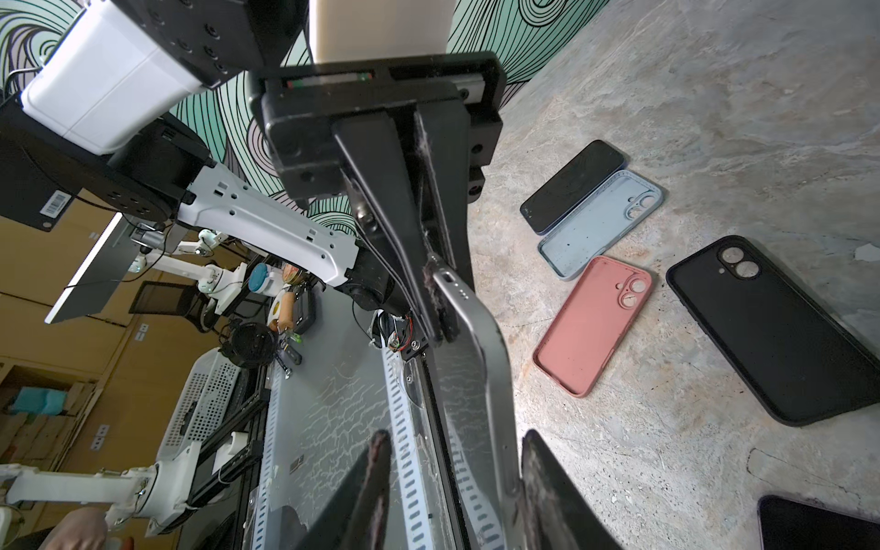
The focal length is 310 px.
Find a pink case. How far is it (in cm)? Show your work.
Pixel: (603, 304)
Edge pixels: (556, 381), (627, 265)
Apparent size = √((627 − 556)² + (381 − 265)²) = 136 px
Real size ≈ 15.1 cm
Distance from the camera = focal length × real size ÷ apparent size = 310 × 15.1 ÷ 136 = 34.4 cm
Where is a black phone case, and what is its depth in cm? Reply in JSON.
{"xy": [811, 373], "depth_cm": 23.9}
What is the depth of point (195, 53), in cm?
17.2
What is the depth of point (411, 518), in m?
0.387
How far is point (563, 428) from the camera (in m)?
0.330
